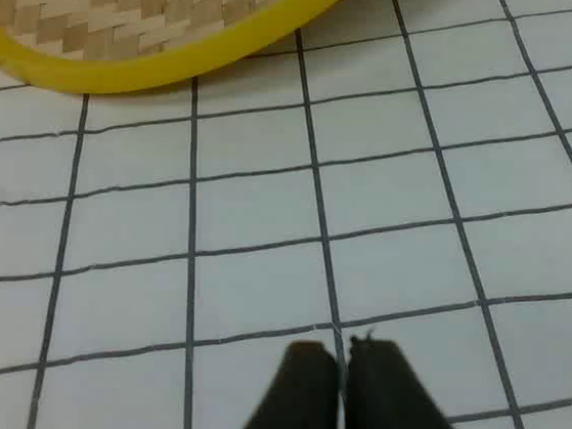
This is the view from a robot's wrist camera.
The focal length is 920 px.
<question>How much distance separates the camera from the surface at (137, 38) in cm?</question>
<answer>41.3</answer>
<question>What depth does the camera see the surface at (556, 401) at in cm?</question>
<answer>26.8</answer>
<question>Give the range difference of the surface at (290, 43) relative to the surface at (404, 142). Answer in cm.</question>
<answer>5.7</answer>
<question>What distance is there between the surface at (76, 399) and the surface at (184, 185) in cm?</question>
<answer>9.7</answer>
<question>How far is the surface at (184, 185) from me, looking through this camera in cm?</question>
<answer>35.4</answer>
<question>Estimate how far the surface at (208, 227) lies from the surface at (137, 38) in the physical scene. Answer in cm.</question>
<answer>11.9</answer>
<question>The surface at (208, 227) — depth in cm?</question>
<answer>33.6</answer>
<question>Report the depth value at the surface at (76, 399). Answer in cm.</question>
<answer>28.9</answer>
